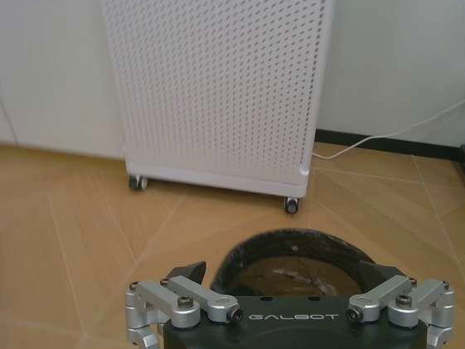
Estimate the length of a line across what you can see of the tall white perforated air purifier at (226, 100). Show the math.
Real size ≈ 54.0 cm
Opposite edges: (119, 100), (318, 100)
Size in the image = 318 - 119 = 199 px
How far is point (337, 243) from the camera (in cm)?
51.9
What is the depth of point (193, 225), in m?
0.94
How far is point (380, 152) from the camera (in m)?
1.39
